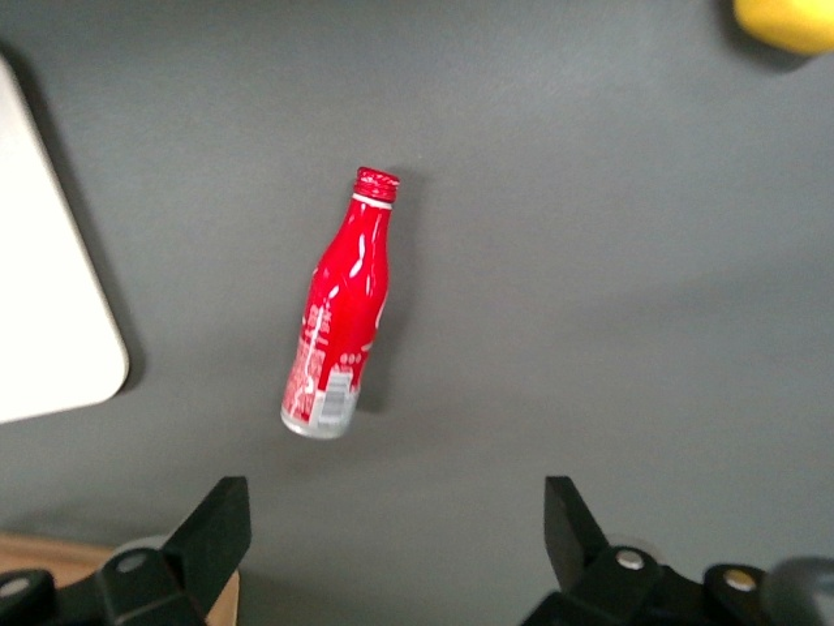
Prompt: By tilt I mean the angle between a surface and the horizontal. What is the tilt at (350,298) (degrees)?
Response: 13

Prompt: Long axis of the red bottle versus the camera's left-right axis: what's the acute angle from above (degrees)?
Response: 74

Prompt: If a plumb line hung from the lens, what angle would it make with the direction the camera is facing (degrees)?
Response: 15

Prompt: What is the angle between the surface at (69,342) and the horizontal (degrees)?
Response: 2

